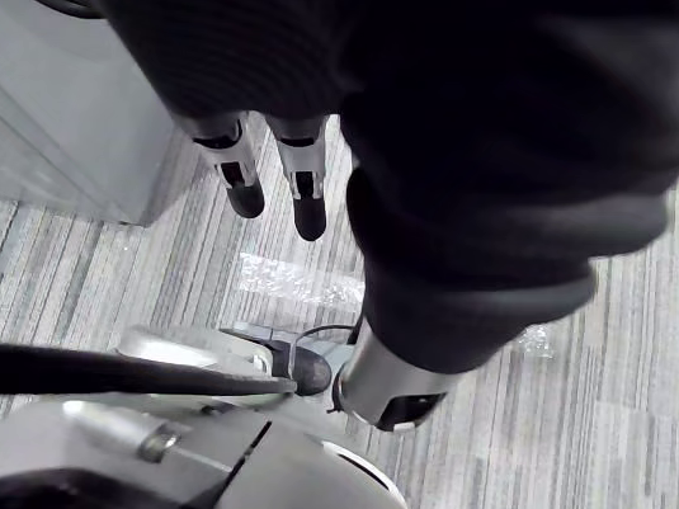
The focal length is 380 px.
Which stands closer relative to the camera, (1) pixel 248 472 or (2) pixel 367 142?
(2) pixel 367 142

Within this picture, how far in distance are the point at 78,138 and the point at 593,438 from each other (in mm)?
910

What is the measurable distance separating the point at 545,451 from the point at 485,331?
73.4 centimetres

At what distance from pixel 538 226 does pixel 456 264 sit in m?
0.017

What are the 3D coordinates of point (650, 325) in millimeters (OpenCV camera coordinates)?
(622, 142, 735)

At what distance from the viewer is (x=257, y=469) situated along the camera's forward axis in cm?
12.7

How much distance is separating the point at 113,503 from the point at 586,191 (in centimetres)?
13.7

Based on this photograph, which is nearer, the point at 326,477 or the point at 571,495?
the point at 326,477

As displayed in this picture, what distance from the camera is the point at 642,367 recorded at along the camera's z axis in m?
0.713

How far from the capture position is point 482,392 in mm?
657

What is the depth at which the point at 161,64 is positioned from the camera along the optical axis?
0.084 metres

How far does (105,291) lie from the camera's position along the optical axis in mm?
608

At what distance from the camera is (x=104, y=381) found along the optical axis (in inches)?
5.02

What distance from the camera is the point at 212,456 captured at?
4.19 inches

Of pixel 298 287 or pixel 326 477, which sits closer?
pixel 326 477

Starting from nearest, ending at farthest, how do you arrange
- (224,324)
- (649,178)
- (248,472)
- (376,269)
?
(649,178) → (376,269) → (248,472) → (224,324)

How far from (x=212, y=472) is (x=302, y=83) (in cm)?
11.6

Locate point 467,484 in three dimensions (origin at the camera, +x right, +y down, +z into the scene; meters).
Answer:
(0.218, 0.390, 0.615)

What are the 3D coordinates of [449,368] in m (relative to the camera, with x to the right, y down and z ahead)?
(0.033, 0.034, 0.110)

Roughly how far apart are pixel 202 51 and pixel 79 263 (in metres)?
0.658

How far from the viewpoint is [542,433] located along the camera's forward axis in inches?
25.81

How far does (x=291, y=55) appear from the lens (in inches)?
2.88

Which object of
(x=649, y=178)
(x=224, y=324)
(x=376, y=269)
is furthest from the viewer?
(x=224, y=324)
